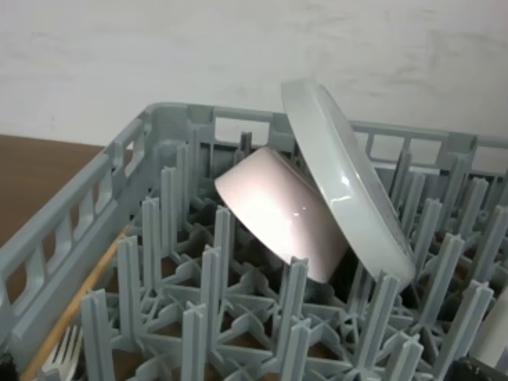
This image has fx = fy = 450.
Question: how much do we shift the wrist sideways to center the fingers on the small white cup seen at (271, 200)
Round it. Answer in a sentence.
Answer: The left-right offset of the small white cup seen at (271, 200) with respect to the end effector is 3 cm to the right.

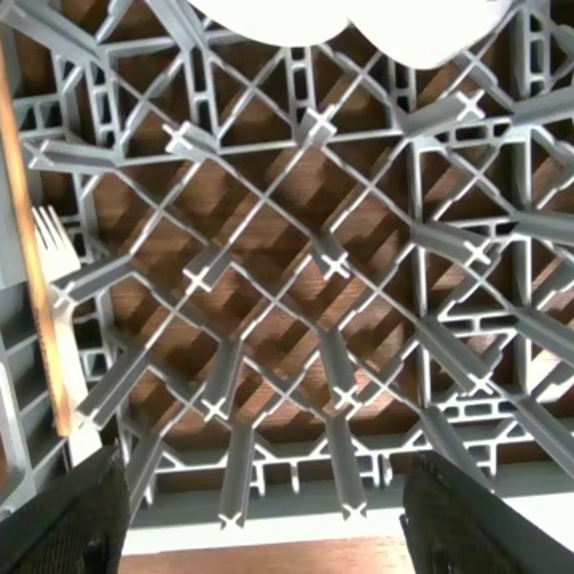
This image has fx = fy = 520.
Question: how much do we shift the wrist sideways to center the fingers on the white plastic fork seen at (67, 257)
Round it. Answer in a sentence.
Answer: The left-right offset of the white plastic fork seen at (67, 257) with respect to the end effector is 10 cm to the left.

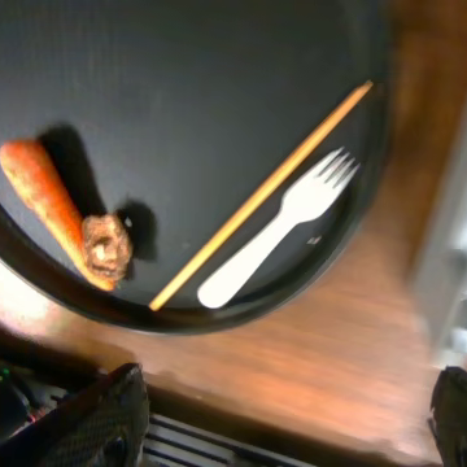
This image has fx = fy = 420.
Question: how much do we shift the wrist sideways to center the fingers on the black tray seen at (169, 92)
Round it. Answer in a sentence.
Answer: The left-right offset of the black tray seen at (169, 92) with respect to the end effector is 8 cm to the left.

